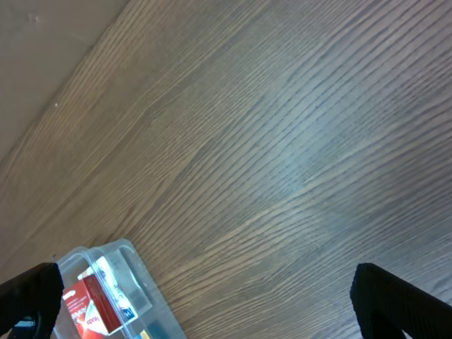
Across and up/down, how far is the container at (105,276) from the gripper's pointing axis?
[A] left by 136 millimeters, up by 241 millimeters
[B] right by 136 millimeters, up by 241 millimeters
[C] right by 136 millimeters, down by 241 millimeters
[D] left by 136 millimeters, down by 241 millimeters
D
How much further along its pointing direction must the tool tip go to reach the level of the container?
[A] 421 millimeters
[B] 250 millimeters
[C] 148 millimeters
B
